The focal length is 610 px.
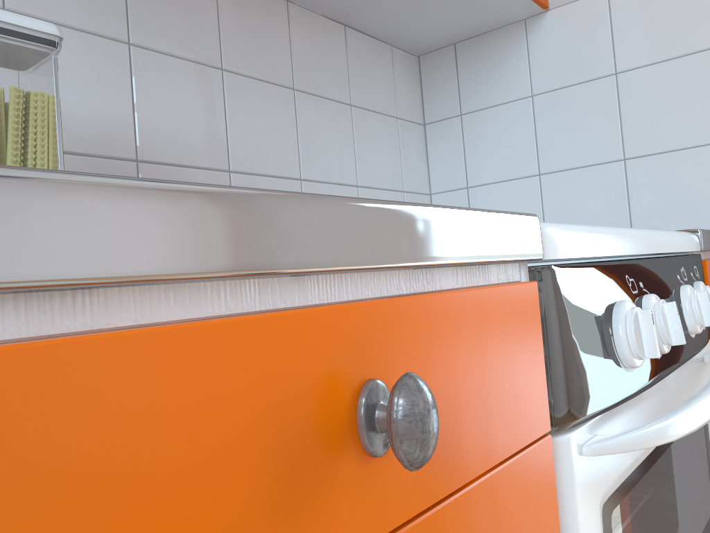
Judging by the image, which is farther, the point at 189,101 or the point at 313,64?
the point at 313,64

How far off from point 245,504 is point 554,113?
138 cm

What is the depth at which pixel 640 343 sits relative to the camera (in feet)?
1.69

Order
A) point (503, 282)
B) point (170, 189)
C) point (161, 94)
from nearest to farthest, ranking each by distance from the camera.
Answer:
1. point (170, 189)
2. point (503, 282)
3. point (161, 94)

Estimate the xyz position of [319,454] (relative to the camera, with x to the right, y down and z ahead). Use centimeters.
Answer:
(-1, 8, 24)

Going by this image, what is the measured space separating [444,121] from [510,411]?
51.5 inches

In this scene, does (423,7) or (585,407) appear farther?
(423,7)

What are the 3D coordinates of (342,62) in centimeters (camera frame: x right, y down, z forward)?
(1, -44, 138)

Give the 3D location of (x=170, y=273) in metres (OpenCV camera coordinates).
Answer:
(-0.05, 0.00, 0.20)

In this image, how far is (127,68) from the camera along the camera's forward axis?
0.96m

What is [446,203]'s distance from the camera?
159 centimetres

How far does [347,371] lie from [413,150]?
1.38 meters

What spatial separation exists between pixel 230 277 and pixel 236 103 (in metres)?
0.97

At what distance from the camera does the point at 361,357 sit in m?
0.27

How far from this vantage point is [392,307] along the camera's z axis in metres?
0.29

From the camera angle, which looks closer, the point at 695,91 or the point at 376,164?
the point at 695,91

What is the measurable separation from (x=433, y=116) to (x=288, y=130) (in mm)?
535

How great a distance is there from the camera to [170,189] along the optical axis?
0.20 m

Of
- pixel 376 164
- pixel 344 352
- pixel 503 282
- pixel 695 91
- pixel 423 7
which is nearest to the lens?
pixel 344 352

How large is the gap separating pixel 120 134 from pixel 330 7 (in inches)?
23.6

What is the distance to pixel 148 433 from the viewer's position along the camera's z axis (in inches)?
7.3

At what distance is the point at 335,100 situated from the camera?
136cm

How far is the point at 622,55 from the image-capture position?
1314 millimetres
